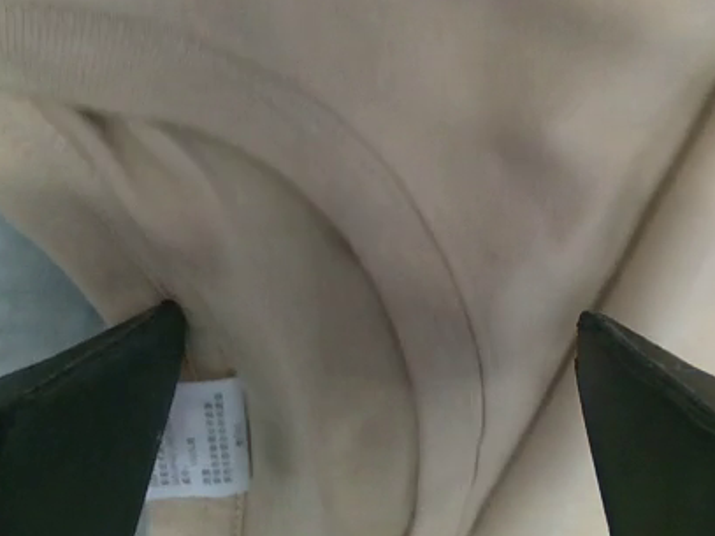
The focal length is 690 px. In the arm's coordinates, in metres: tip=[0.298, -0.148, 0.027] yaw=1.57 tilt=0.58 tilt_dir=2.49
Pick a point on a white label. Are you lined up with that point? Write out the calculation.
White label: at (204, 447)
Going straight down, the gripper lands at: (360, 299)
Error right in the image ≈ -0.038 m
Error up in the image ≈ -0.028 m
Image right, in the arm's axes = (cos(yaw), sin(yaw)) = (cos(1.57), sin(1.57)) = (0.001, 1.000)
Image up, in the arm's axes = (-sin(yaw), cos(yaw)) = (-1.000, 0.001)
Move = error right × image right + error up × image up = -0.038 × (0.001, 1.000) + (-0.028) × (-1.000, 0.001) = (0.028, -0.038) m
New position = tip + move = (0.298, -0.148) + (0.028, -0.038) = (0.326, -0.186) m
Length of the move = √(0.028² + (-0.038)²) = 0.047 m
Lined up (within 0.02 m)? 0.047 ≥ 0.02, so no
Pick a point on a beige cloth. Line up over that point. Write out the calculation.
Beige cloth: at (357, 86)
Going straight down, the gripper lands at: (360, 299)
Error right in the image ≈ 0.002 m
Error up in the image ≈ 0.049 m
Image right, in the arm's axes = (cos(yaw), sin(yaw)) = (cos(1.57), sin(1.57)) = (0.001, 1.000)
Image up, in the arm's axes = (-sin(yaw), cos(yaw)) = (-1.000, 0.001)
Move = error right × image right + error up × image up = 0.002 × (0.001, 1.000) + 0.049 × (-1.000, 0.001) = (-0.049, 0.002) m
New position = tip + move = (0.298, -0.148) + (-0.049, 0.002) = (0.249, -0.146) m
Length of the move = √((-0.049)² + 0.002²) = 0.049 m
Lined up before the move (within 0.02 m)? 0.049 ≥ 0.02, so no
